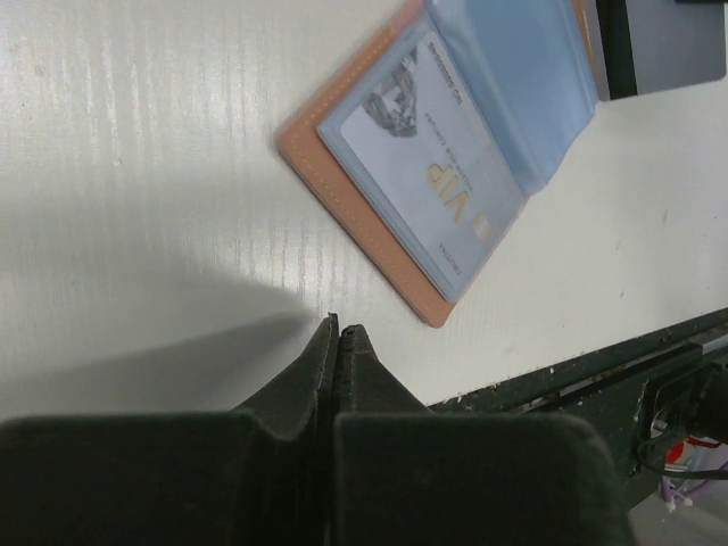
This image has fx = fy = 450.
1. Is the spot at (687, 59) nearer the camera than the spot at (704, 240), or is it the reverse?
The spot at (687, 59)
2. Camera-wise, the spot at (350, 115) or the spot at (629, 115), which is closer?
The spot at (350, 115)
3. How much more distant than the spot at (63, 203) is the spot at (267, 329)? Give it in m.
0.039 m
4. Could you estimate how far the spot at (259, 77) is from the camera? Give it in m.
0.133 m
